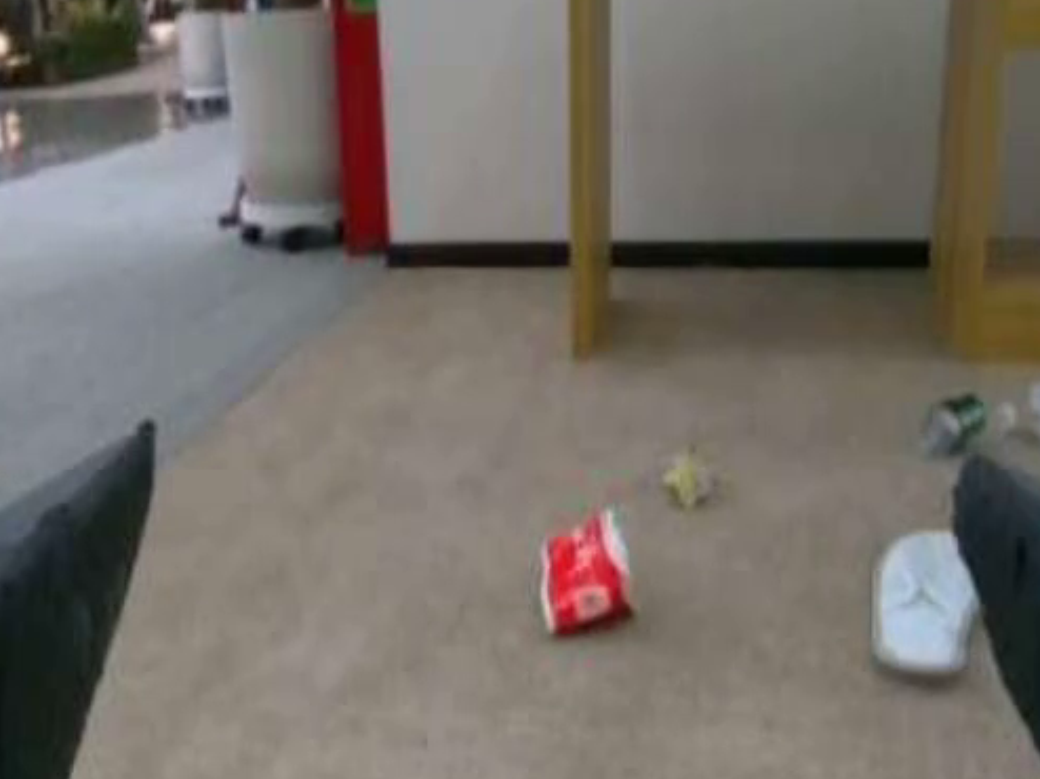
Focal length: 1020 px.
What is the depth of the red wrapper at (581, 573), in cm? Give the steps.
Real span ~ 9.8 cm
Opposite edges: (539, 587), (627, 560)
Span in the image = sqrt((627 - 539)**2 + (587 - 560)**2) = 92 px
Distance from the camera = focal length * real span / span in the image = 1020 * 9.8 / 92 = 108.7 cm
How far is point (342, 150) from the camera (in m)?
2.62
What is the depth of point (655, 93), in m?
2.29
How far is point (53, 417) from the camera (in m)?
1.76
